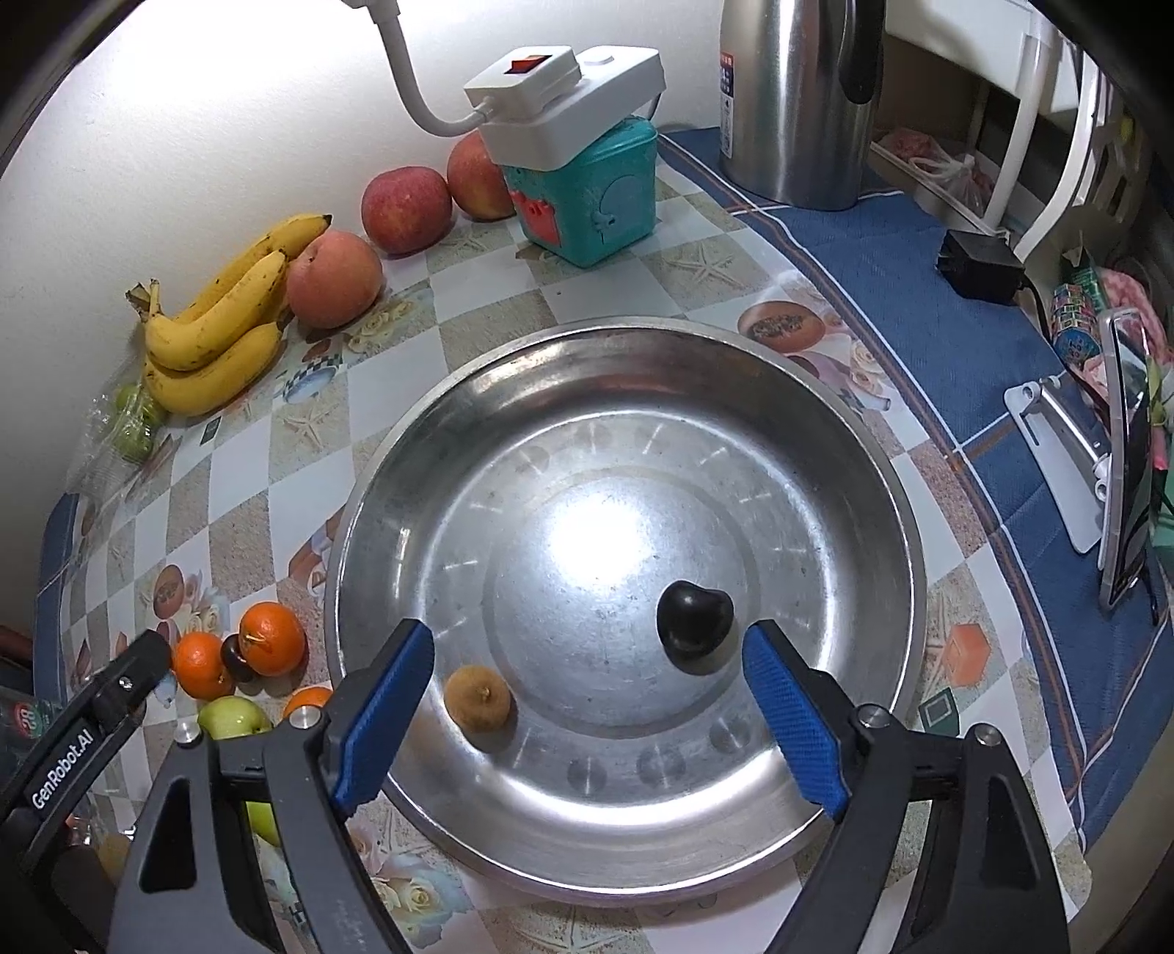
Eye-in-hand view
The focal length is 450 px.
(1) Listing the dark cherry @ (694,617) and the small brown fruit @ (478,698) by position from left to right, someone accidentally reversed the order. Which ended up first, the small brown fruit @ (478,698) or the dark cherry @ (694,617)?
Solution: the dark cherry
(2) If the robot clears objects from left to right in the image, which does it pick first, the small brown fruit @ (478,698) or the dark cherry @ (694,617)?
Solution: the small brown fruit
